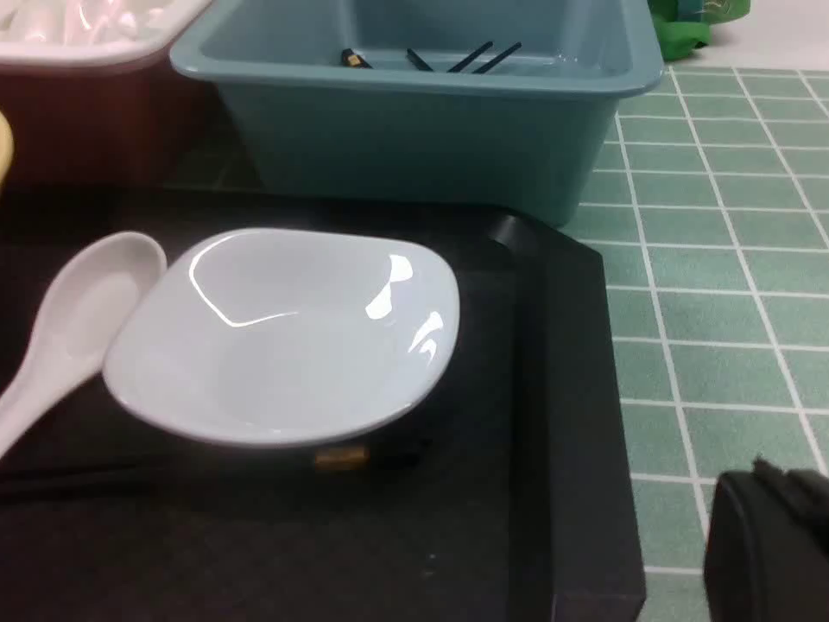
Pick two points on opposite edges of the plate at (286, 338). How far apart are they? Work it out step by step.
True span: about 12.7 cm
Edge pixels: (125, 325), (452, 354)
Apparent span = sqrt((452 - 125)^2 + (354 - 325)^2) = 328 px
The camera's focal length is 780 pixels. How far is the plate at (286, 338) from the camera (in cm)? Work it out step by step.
Distance from the camera = focal length * true span / apparent span = 780 * 12.7 / 328 = 30.2 cm
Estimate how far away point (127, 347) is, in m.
0.294
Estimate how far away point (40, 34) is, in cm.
47.5
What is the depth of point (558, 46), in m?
0.606
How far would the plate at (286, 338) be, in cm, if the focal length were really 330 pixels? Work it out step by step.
Distance from the camera = focal length * true span / apparent span = 330 * 12.7 / 328 = 12.8 cm
